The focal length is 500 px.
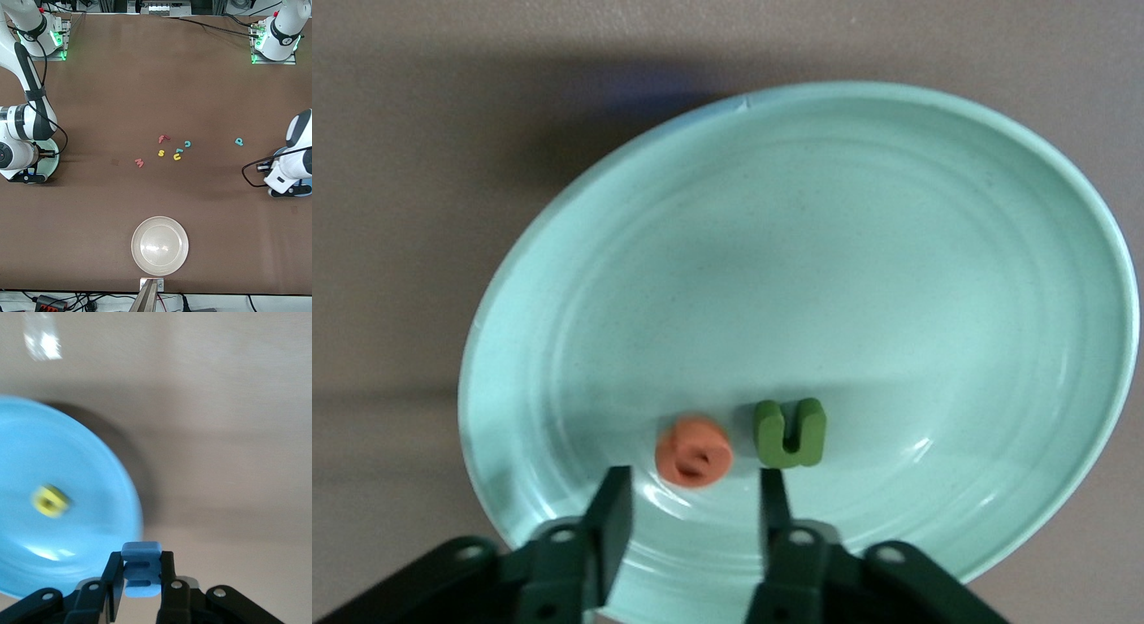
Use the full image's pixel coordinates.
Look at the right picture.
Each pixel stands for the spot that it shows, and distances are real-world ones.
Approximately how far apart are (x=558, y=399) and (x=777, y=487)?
7.1 cm

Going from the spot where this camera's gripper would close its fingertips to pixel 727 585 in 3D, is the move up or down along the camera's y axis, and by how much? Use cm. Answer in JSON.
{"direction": "down", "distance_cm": 4.6}

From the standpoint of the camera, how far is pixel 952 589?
9.7cm

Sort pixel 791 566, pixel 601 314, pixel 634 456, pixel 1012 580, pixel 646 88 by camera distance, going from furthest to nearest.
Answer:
pixel 1012 580 → pixel 634 456 → pixel 601 314 → pixel 646 88 → pixel 791 566

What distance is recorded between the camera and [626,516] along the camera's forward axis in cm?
15.0

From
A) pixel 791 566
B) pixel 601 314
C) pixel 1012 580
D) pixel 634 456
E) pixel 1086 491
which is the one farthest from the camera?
pixel 1012 580

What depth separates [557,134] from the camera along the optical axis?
130 millimetres

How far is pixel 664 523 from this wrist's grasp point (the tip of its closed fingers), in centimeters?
3.1

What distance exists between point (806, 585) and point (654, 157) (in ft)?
0.308

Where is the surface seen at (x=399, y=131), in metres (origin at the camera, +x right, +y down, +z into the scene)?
(-0.084, -0.046, 0.126)

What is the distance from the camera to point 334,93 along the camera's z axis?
0.396ft

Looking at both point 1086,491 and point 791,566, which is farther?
point 1086,491

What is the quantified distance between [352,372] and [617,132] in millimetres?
111

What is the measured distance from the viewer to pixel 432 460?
171 mm

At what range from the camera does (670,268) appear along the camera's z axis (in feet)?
0.473

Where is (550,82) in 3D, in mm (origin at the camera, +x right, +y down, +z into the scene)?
(-45, -58, 124)

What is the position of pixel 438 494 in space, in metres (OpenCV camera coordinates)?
(-0.104, 0.064, 0.177)

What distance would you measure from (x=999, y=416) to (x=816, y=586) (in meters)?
0.113

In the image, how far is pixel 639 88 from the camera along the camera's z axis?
0.416 feet

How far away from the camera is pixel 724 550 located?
0.193m

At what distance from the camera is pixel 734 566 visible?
0.640ft

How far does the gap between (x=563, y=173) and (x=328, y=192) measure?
6.1 cm

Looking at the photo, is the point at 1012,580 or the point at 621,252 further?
the point at 1012,580

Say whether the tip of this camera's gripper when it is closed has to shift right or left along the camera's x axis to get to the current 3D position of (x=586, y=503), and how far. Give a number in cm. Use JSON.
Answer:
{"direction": "left", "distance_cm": 3.9}

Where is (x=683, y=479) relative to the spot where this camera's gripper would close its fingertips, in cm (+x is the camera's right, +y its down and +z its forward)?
(-0.5, -0.4, 0.5)

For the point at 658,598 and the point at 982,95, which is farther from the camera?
the point at 658,598

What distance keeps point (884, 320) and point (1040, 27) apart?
8.9 cm
